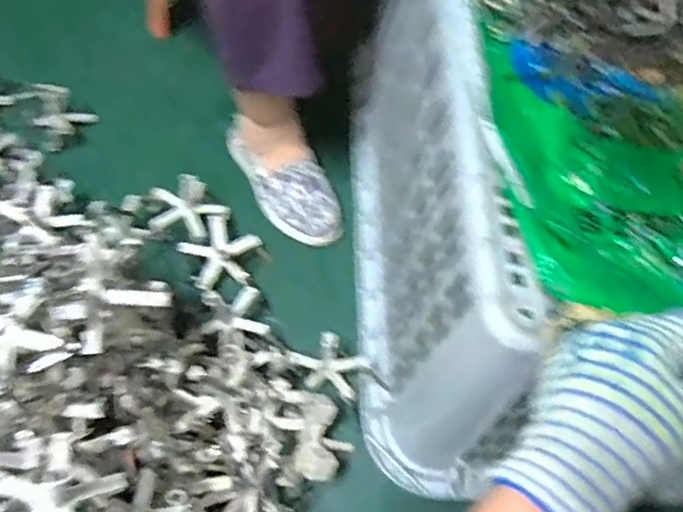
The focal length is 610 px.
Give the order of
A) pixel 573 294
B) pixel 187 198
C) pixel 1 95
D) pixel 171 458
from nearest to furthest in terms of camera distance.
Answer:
pixel 573 294 < pixel 171 458 < pixel 187 198 < pixel 1 95

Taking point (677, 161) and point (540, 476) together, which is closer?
point (540, 476)

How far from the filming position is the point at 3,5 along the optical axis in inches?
52.60

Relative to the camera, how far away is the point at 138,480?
24.68 inches

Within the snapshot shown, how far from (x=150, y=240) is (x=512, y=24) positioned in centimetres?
58.8

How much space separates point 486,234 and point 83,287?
0.387 m

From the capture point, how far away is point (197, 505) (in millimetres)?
682

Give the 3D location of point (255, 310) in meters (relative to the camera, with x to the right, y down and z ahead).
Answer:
(-0.123, 0.077, 0.856)

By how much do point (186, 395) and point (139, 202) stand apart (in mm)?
325

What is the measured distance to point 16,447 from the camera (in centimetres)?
54.2

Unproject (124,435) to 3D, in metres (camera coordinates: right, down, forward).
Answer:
(-0.214, 0.178, 0.587)

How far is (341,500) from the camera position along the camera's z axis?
2.521 feet

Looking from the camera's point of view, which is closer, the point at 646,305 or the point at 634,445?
the point at 634,445

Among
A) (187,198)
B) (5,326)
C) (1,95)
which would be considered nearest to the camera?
(5,326)

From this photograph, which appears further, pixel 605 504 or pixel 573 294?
pixel 573 294

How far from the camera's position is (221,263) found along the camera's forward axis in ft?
2.857

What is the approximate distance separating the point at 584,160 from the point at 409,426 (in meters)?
0.416

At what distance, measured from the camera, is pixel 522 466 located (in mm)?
319

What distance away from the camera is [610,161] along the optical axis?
0.554 metres

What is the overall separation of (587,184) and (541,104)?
93 millimetres

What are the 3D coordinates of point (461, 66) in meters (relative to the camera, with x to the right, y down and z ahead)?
(0.114, -0.181, 0.588)

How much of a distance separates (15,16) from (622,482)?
1.526 meters

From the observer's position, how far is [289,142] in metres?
0.942
